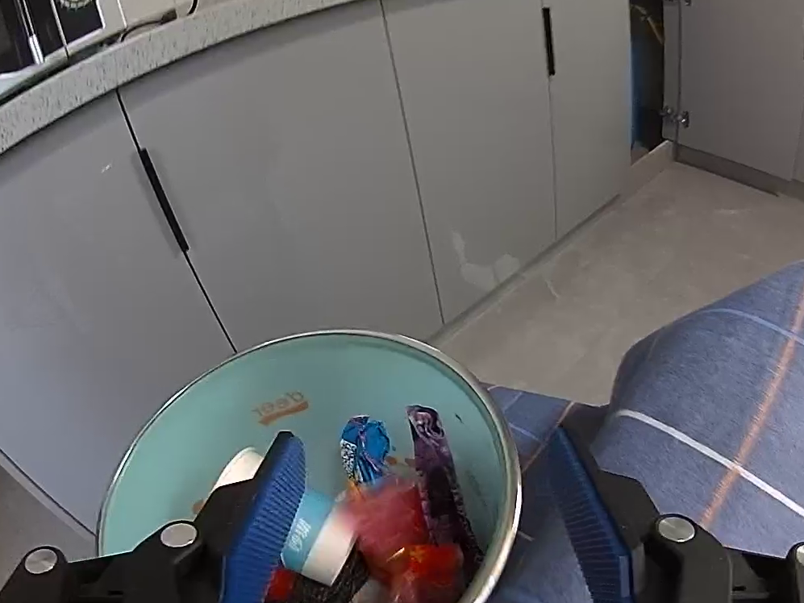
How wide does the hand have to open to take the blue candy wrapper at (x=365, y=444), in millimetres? The true width of the blue candy wrapper at (x=365, y=444) is 34 mm.
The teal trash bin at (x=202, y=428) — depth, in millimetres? The z-distance from the camera to the teal trash bin at (x=202, y=428) is 297 mm.
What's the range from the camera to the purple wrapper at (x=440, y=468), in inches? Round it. From the lens, the purple wrapper at (x=440, y=468) is about 12 in away.
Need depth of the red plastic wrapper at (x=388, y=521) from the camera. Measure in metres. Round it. Measured from the camera, the red plastic wrapper at (x=388, y=521) is 0.30 m away.
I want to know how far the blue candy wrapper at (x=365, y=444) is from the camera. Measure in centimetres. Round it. The blue candy wrapper at (x=365, y=444) lies at roughly 32 cm from the camera.
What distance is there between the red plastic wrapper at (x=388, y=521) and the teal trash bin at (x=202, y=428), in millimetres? The segment joining the red plastic wrapper at (x=388, y=521) and the teal trash bin at (x=202, y=428) has a length of 135 mm.
